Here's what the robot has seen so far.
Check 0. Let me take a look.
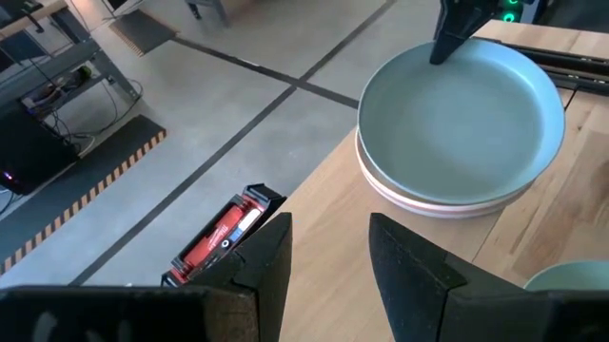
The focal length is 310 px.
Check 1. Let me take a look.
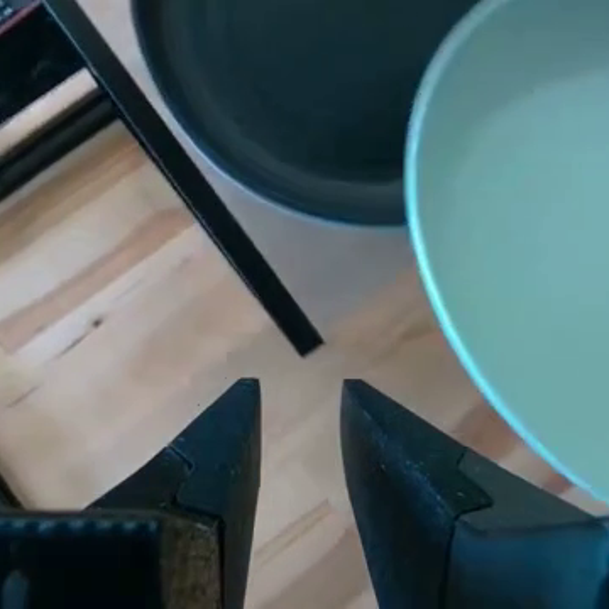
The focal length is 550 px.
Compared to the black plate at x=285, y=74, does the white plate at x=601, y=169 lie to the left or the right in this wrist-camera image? Right
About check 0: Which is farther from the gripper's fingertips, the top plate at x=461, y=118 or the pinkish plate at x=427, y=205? The top plate
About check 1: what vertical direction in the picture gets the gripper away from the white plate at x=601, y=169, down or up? Down
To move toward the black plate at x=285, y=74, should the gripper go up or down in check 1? Up
